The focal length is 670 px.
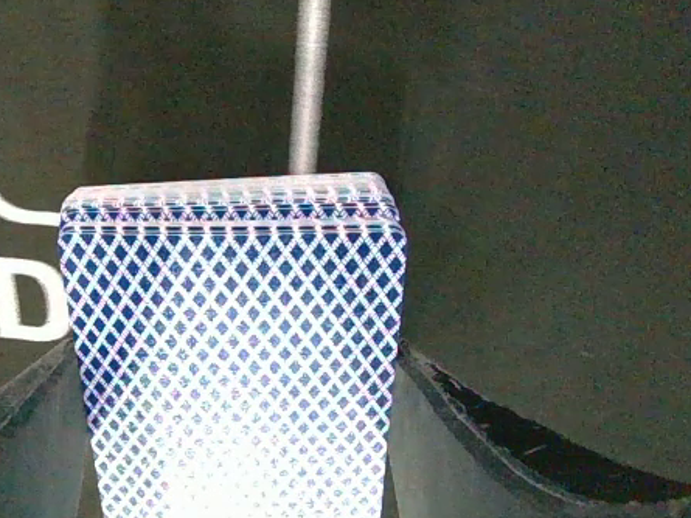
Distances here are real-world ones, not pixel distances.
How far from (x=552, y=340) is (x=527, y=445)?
6.7 cm

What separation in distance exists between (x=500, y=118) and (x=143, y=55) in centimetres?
6.8

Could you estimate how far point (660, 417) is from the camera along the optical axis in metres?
0.163

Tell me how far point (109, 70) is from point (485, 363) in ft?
0.333

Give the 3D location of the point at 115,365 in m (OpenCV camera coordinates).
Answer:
(-0.045, 0.021, 0.125)

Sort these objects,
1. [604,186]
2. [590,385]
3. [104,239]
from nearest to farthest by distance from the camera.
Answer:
[104,239] → [604,186] → [590,385]

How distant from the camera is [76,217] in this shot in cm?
11.5

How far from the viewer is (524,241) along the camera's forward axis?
142mm

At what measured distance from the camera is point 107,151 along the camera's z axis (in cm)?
13.0

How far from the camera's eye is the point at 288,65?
0.408 feet

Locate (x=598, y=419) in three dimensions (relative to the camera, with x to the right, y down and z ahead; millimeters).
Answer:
(57, 37, 163)

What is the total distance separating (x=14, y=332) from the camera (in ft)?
0.490

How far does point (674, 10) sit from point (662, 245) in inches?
1.77

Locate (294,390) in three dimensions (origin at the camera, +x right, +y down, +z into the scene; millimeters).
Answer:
(-10, 26, 130)

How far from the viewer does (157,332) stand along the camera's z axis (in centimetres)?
12.2

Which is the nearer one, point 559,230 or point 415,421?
point 415,421

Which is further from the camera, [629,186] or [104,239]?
[629,186]

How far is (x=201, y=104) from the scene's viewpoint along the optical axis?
127mm

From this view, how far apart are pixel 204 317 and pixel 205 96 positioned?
0.138 feet

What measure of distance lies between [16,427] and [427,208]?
87mm

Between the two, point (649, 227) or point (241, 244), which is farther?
point (649, 227)

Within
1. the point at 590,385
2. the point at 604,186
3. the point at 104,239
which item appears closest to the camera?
the point at 104,239

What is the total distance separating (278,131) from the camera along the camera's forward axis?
13.0cm
